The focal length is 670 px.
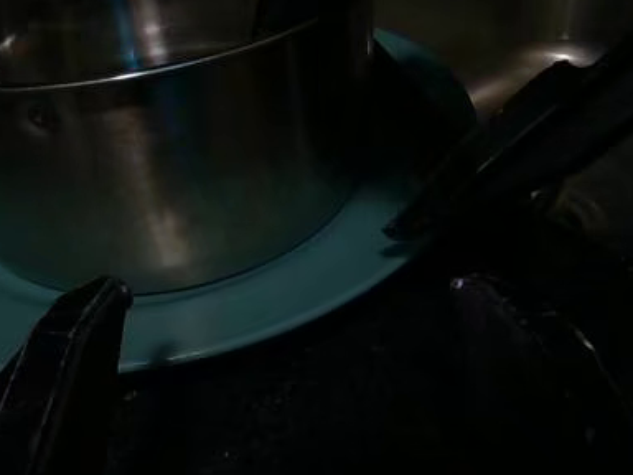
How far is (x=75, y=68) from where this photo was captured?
248mm

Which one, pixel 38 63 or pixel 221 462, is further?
pixel 38 63

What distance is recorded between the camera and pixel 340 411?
159 millimetres

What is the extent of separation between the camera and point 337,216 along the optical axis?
7.98 inches

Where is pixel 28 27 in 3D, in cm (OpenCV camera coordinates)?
(-10.8, -7.9, 23.9)

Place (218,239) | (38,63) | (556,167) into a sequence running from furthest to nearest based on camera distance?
(38,63) > (218,239) > (556,167)

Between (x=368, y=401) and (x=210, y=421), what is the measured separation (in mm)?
38

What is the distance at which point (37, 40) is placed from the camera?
0.241 metres

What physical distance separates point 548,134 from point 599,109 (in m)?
0.010

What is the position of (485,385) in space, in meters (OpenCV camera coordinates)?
(0.025, 0.023, 0.105)

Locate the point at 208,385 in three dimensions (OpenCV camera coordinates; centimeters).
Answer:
(-2.7, 3.7, 16.4)

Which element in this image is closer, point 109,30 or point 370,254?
point 370,254

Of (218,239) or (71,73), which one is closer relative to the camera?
(218,239)

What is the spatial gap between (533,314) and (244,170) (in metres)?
0.098

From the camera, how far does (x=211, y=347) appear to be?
0.160 meters

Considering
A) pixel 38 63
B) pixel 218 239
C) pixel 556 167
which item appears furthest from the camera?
pixel 38 63

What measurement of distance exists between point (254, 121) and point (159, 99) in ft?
0.080

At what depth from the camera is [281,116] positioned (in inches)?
6.73

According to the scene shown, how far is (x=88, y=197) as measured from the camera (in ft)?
0.558

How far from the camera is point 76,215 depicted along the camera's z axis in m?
0.173

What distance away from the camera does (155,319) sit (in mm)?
173

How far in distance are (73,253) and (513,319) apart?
0.126 meters

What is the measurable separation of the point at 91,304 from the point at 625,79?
0.347 ft
